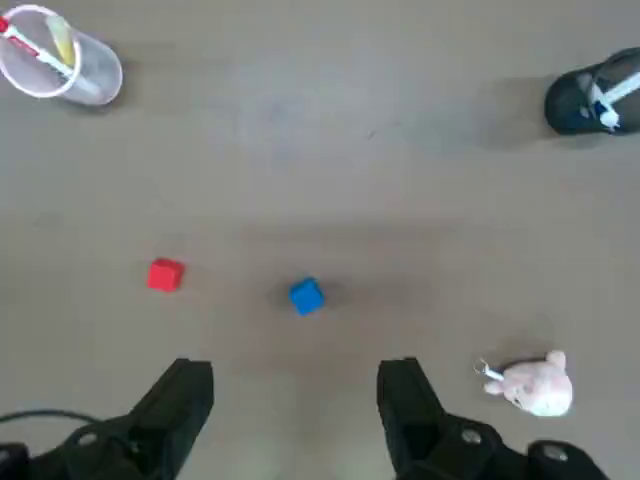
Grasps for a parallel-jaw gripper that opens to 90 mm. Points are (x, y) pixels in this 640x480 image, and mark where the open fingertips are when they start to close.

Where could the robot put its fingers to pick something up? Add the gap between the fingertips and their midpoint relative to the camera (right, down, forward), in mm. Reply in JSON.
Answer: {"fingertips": [[284, 297], [330, 287]], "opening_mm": 68, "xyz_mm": [-22, 70, 560]}

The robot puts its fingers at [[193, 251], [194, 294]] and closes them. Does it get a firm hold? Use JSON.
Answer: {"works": false, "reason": "misses"}

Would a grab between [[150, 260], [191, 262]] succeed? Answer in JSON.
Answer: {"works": true}

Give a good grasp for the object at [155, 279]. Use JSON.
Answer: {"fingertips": [[166, 298], [170, 244]]}

